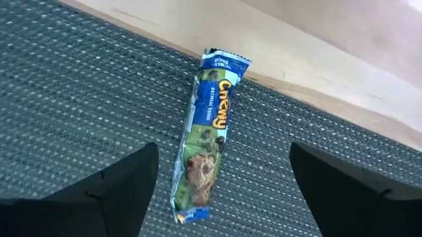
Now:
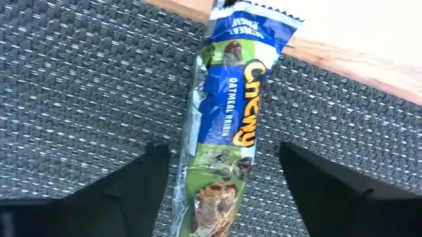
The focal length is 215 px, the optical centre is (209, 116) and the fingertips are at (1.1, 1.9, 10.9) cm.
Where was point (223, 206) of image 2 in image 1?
[206, 169]
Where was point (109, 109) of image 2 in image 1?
[139, 106]
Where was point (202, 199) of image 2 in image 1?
[193, 163]
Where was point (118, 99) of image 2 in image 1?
[146, 100]
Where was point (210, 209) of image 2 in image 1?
[197, 170]
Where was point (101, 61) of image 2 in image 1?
[139, 77]
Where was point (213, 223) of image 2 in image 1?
[199, 181]
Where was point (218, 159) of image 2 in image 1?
[204, 136]
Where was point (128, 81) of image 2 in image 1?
[153, 90]
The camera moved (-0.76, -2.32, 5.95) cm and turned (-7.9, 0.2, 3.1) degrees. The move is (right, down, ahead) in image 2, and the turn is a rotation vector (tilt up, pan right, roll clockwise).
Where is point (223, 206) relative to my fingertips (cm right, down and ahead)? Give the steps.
Same point in image 1: (206, 169)
Lens distortion: small
Without the rotation = (206, 169) rotated by (7.9, -0.2, -3.1) degrees = (207, 139)
Parallax in y = 139 - 206 = -67 px
Pixels from centre = 139 - 116 = 23 px
Depth = (focal length * move down - pixels from centre * move ahead) / parallax = (215 * (-2.32) - 23 * 5.95) / (-67) = (-498.8 - 136.85) / (-67) = -635.65 / (-67) = 9.5 cm
Right of the camera = (x - centre x) * depth / focal length = (223 - 209) * 9.5 / 215 = 0.6 cm
Down from the camera = (y - centre y) * depth / focal length = (206 - 116) * 9.5 / 215 = 4.0 cm
From the fingertips = (right, down, depth) - fingertips = (0.6, 4.0, 9.5) - (1.1, 1.9, 10.9) = (-0.5, 2.1, -1.4) cm
Would closing now pinch that exact spot? maybe
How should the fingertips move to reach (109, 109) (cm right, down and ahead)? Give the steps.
Same point in image 1: (139, 106)
Lens distortion: small
Without the rotation = (139, 106) rotated by (7.9, -0.2, -3.1) degrees = (136, 80)
Parallax in y = 80 - 109 = -29 px
Pixels from centre = 80 - 116 = -36 px
Depth = (focal length * move down - pixels from centre * move ahead) / parallax = (215 * (-2.32) - (-36) * 5.95) / (-29) = (-498.8 - (-214.2)) / (-29) = -284.6 / (-29) = 9.8 cm
Right of the camera = (x - centre x) * depth / focal length = (109 - 209) * 9.8 / 215 = -4.6 cm
Down from the camera = (y - centre y) * depth / focal length = (109 - 116) * 9.8 / 215 = -0.3 cm
From the fingertips = (right, down, depth) - fingertips = (-4.6, -0.3, 9.8) - (1.1, 1.9, 10.9) = (-5.7, -2.2, -1.1) cm
Would closing now pinch that exact spot? no
